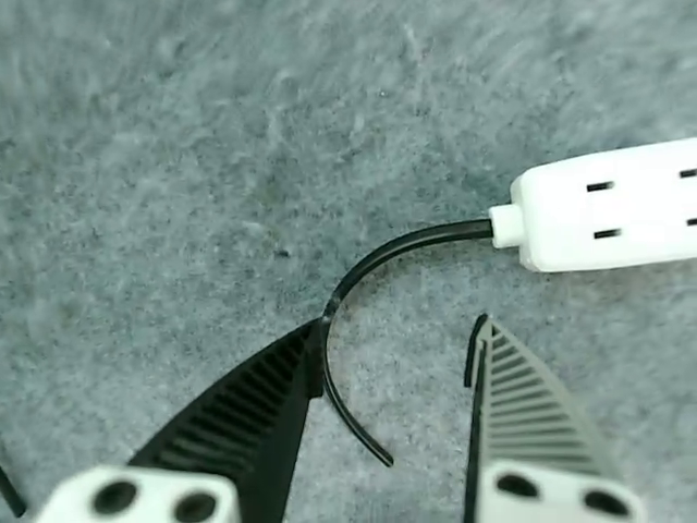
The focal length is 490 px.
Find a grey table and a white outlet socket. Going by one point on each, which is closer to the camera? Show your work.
Grey table: pixel (164, 162), depth ≈ 14.7 cm
White outlet socket: pixel (610, 217), depth ≈ 12.0 cm
Comparison: 12.0 < 14.7
Closer: white outlet socket
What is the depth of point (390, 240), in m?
0.148
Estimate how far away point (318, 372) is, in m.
0.124
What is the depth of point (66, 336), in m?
0.172
